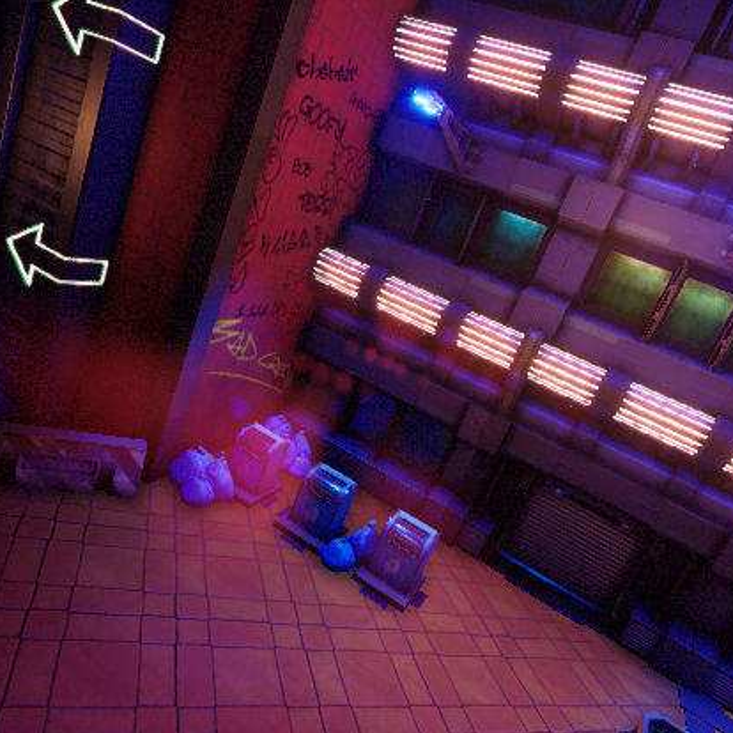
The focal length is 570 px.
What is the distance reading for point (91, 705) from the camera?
19.9 ft

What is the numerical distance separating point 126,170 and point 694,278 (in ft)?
33.5

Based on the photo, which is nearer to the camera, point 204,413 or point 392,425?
point 204,413

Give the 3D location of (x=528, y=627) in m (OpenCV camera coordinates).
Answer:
(2.94, 4.76, 10.36)

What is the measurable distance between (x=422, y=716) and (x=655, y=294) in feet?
27.0

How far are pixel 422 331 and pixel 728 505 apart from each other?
6.36 m

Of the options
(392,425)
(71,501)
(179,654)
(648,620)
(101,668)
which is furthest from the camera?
(392,425)

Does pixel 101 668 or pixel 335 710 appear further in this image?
pixel 335 710

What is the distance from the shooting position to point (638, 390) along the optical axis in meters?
9.91

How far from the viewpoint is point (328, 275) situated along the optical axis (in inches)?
475

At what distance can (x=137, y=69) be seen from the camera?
894cm

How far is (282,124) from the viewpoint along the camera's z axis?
9.23m

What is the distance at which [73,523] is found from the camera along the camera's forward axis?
8511 mm

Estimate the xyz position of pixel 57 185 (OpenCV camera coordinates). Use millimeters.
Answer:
(-5242, -3073, 9523)

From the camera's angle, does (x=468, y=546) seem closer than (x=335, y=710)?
No

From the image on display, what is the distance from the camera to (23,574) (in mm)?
7315

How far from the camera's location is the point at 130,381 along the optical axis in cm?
1029

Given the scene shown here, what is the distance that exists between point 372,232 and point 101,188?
17.5 ft

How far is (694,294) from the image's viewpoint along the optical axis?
10.4 metres

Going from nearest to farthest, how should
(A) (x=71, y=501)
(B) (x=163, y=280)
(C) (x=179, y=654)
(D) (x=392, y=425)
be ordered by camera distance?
(C) (x=179, y=654), (A) (x=71, y=501), (B) (x=163, y=280), (D) (x=392, y=425)

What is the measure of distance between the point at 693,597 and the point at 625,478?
8.50ft

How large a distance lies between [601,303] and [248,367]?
281 inches

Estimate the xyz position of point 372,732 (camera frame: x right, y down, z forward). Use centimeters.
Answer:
(7, 458, 709)
